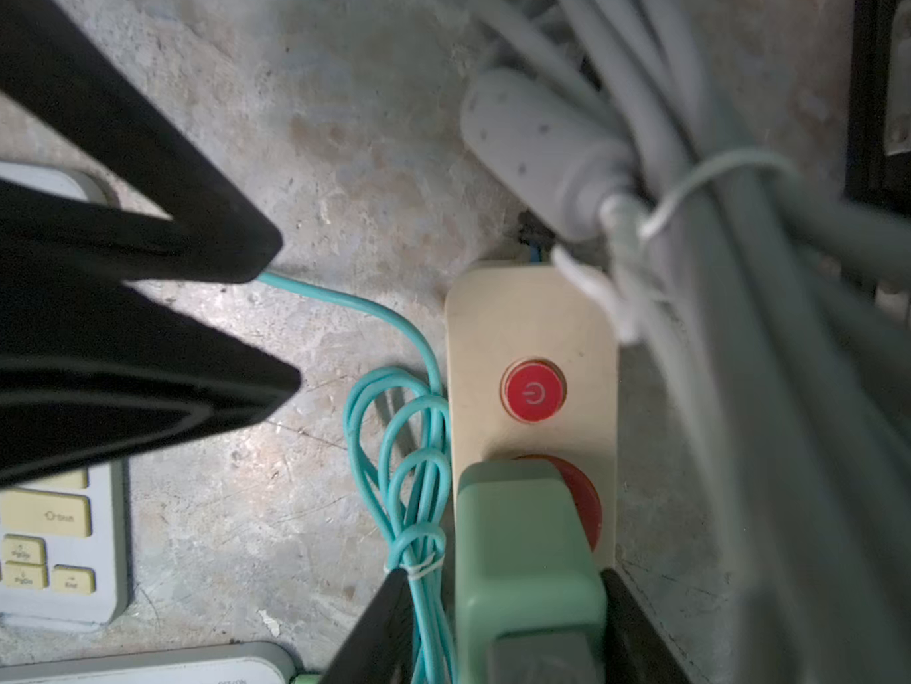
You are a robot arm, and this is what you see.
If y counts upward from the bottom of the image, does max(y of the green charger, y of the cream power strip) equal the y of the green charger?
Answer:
no
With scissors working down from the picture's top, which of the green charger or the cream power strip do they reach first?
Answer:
the cream power strip
